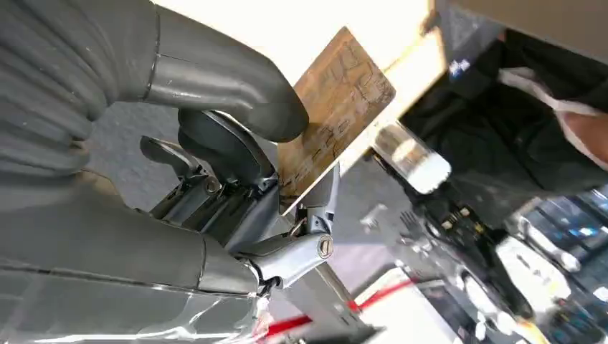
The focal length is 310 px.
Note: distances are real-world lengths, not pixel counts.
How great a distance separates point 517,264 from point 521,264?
22 millimetres

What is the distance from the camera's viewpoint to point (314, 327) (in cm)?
125.2

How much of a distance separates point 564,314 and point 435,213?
2.574 feet

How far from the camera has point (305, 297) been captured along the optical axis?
4.254ft

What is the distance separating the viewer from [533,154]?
652mm

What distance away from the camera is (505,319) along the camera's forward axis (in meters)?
1.538

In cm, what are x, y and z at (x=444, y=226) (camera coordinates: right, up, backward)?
(85.8, -32.1, -188.9)

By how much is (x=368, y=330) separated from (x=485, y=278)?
0.841 meters

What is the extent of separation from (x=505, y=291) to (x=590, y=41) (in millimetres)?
1703

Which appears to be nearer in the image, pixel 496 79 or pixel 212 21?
pixel 212 21

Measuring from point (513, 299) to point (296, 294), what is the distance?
114.0 centimetres

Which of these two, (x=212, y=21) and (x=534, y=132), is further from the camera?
(x=534, y=132)

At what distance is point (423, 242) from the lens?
6.046 feet

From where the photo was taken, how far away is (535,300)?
1.528 metres

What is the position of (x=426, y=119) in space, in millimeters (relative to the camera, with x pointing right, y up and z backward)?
(316, 143, -805)

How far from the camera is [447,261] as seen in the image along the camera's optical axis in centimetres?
177.7

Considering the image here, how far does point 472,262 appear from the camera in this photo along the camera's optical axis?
5.677 ft

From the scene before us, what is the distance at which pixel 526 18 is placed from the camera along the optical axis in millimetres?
330

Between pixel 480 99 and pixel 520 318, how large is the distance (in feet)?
4.521

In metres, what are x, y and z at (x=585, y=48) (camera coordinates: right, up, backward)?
(0.264, 0.118, -0.289)
